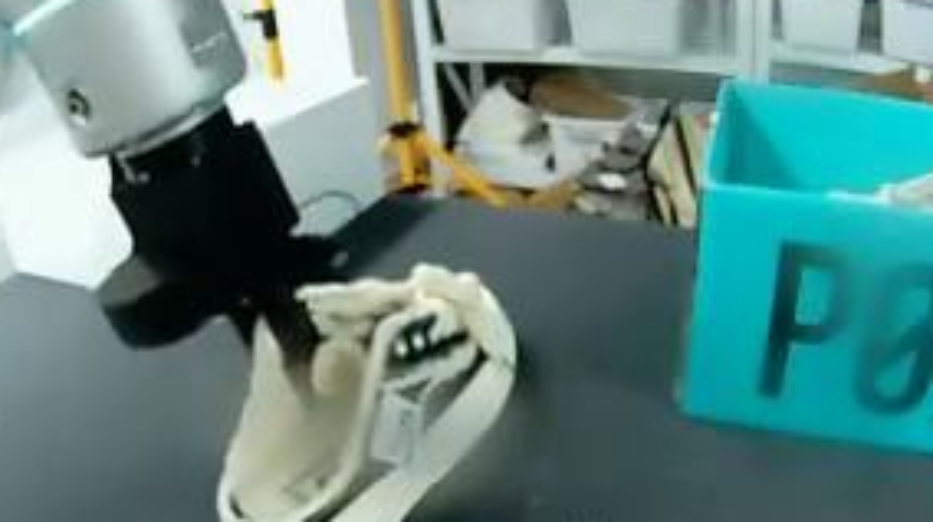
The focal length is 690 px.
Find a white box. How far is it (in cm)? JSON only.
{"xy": [822, 4], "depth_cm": 175.6}
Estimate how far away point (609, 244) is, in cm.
64.6
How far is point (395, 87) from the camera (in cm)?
222.7
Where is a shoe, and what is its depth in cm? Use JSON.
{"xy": [333, 457], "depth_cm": 35.9}
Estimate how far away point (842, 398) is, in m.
0.368
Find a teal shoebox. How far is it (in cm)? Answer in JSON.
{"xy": [901, 343], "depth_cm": 33.5}
